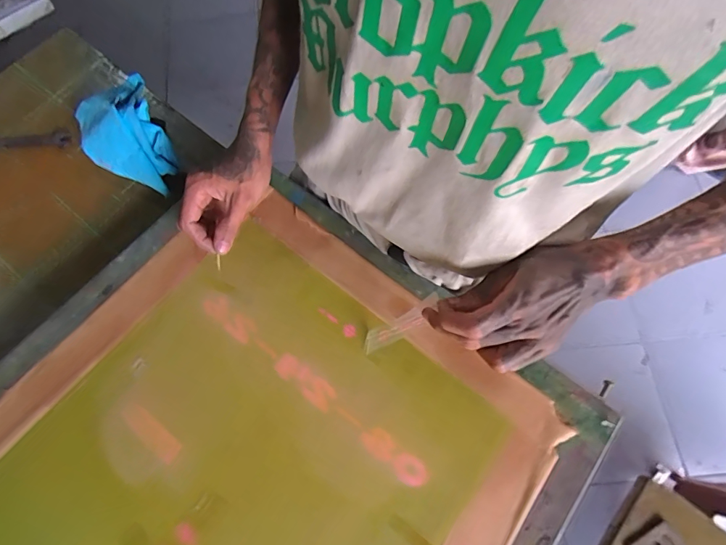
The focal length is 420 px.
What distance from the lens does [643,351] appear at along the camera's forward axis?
1469mm

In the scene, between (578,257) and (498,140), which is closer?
(498,140)

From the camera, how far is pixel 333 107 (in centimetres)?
29.3

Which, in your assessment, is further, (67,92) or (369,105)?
(67,92)

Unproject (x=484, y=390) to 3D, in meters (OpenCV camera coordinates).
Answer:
(0.120, 0.119, 0.446)

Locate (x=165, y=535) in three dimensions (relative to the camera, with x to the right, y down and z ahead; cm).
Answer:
(-17.5, 23.3, 35.5)

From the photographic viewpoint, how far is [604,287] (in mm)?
393

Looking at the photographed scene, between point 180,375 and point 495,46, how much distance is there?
0.384m

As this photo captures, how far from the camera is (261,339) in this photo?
43.0cm

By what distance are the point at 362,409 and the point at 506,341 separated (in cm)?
14.8

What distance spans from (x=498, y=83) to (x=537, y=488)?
0.369 m

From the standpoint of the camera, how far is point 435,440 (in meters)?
0.415

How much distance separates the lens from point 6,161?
47.7cm

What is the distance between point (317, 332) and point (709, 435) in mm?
1502

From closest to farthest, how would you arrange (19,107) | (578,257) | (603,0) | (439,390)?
(603,0) < (578,257) < (439,390) < (19,107)

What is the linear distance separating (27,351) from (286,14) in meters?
0.434

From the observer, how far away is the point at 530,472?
0.428 meters

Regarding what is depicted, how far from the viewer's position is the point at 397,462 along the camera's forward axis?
0.406 meters

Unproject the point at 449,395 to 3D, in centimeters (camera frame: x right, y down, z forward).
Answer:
(8.5, 12.4, 44.1)

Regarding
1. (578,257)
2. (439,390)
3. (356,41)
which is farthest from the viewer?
(439,390)

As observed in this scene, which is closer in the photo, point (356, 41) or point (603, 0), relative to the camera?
point (603, 0)

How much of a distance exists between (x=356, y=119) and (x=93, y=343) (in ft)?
1.152

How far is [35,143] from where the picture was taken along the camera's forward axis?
1.659 ft
